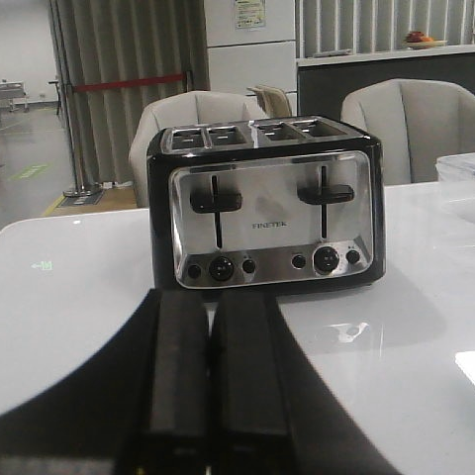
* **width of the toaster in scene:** 24.8 cm.
